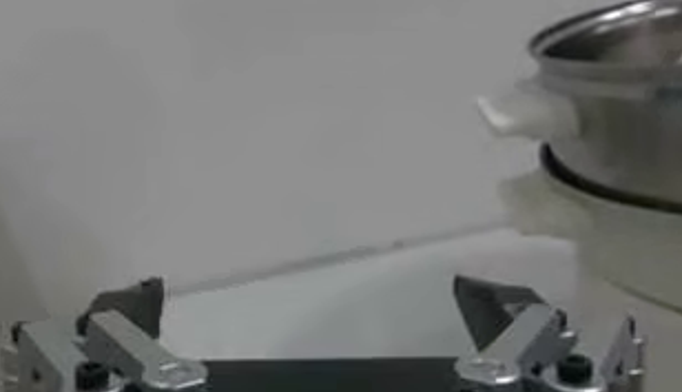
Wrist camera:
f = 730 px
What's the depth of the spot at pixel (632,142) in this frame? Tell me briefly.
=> 36.8 centimetres.
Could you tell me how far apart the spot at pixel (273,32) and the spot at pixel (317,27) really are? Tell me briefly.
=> I'd say 4.4 centimetres.
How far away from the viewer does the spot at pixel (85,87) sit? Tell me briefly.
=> 70.8 centimetres, roughly.
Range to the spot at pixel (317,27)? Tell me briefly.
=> 70.1 centimetres, roughly.
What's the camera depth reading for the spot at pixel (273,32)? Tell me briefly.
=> Estimated at 70.0 centimetres.
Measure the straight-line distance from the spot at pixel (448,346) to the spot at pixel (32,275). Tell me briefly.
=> That's roughly 45.6 centimetres.
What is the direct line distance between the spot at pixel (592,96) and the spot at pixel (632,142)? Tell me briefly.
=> Looks like 3.1 centimetres.
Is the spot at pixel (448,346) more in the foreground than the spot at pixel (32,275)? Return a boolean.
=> True
